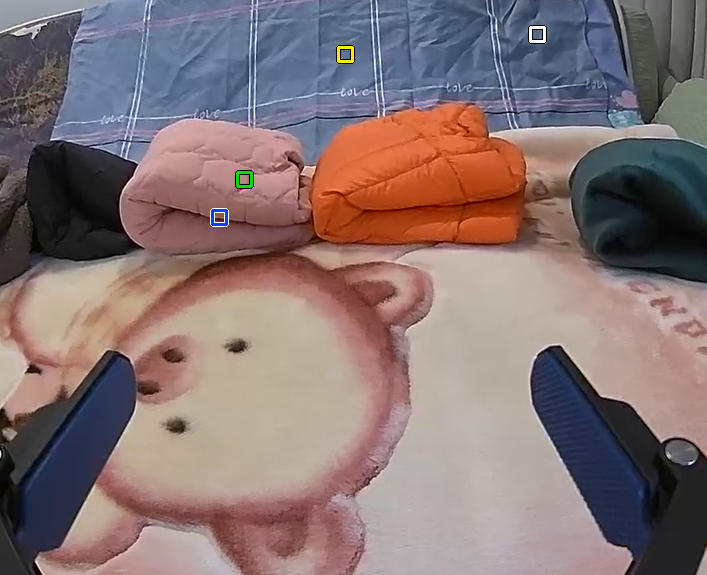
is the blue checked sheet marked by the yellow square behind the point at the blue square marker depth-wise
Yep
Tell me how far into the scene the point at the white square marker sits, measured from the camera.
100.1 centimeters
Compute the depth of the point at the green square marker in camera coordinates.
49.0 centimeters
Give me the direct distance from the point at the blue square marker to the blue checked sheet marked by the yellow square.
73.6 centimeters
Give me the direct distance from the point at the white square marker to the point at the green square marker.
92.1 centimeters
